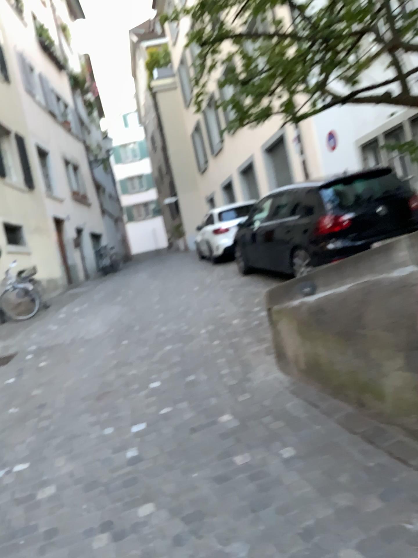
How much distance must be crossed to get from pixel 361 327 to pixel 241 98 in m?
1.91

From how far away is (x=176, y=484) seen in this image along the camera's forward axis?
2.38 metres

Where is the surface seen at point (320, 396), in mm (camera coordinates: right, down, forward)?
(700, 772, 2922)

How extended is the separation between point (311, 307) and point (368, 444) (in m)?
0.95

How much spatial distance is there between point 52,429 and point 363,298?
7.63 feet

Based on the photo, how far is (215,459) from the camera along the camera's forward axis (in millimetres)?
2506

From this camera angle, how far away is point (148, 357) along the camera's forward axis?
4473 millimetres

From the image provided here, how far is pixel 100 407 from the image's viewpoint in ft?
11.6

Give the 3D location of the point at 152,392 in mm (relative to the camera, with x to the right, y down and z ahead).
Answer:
(-428, 919, 3604)

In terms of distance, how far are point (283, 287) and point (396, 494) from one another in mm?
1601

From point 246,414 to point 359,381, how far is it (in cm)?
72

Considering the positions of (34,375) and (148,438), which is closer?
(148,438)

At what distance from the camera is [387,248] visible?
2357mm

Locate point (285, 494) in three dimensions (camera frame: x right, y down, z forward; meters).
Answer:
(0.35, 1.00, 2.12)

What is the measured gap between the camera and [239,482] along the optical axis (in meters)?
2.28

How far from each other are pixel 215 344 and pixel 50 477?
6.57ft

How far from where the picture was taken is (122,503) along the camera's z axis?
232 cm

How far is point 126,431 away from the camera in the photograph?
3047mm

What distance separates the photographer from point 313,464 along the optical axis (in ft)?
7.51
